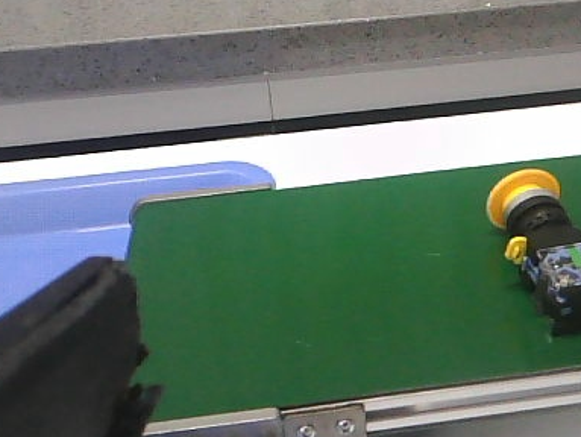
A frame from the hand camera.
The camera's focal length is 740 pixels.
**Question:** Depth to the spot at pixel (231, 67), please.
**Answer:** 22.3 inches

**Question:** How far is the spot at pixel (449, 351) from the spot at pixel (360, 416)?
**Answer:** 1.8 inches

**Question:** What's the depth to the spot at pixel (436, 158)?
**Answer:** 21.8 inches

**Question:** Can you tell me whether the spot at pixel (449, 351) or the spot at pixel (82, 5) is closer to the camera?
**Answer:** The spot at pixel (449, 351)

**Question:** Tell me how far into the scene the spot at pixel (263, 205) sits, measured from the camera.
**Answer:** 16.4 inches

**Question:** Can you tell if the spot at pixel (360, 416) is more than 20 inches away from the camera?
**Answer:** Nope

